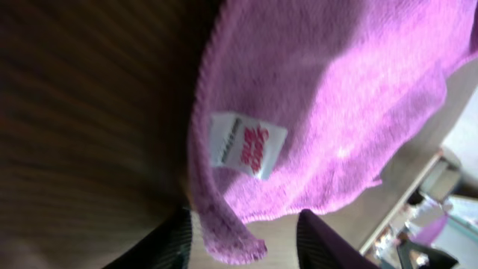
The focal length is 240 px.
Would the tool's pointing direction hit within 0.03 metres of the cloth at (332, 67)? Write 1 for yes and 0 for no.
0

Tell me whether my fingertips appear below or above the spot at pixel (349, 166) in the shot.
below

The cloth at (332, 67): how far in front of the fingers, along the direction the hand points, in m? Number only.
0.031

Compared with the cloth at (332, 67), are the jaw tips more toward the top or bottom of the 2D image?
bottom

